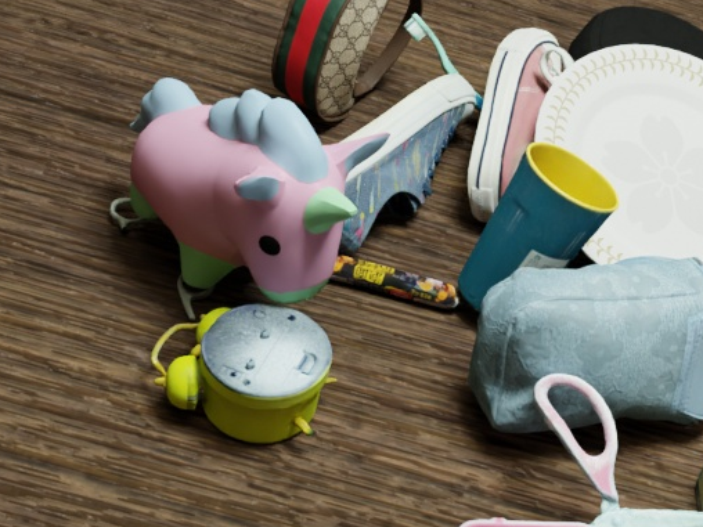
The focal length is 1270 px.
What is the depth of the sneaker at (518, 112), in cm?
108.8
